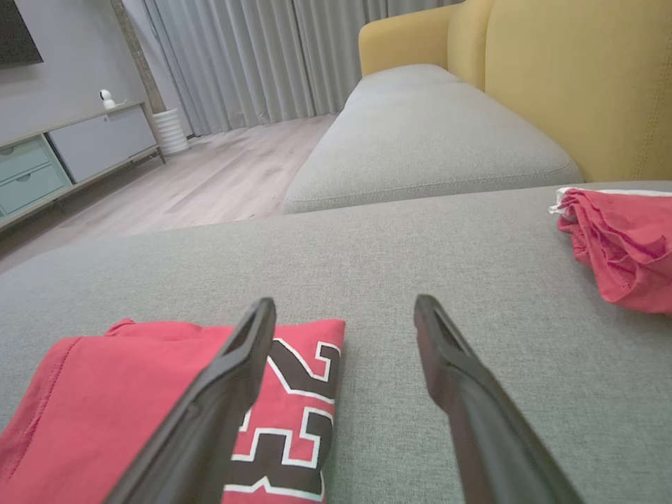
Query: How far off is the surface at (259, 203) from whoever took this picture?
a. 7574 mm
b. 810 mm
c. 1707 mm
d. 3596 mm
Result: c
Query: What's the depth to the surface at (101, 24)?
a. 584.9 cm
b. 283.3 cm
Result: b
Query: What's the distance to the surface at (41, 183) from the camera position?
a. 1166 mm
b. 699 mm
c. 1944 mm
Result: c
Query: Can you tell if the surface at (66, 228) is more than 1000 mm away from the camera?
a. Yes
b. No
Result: a
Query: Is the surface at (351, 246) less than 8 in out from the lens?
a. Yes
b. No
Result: b
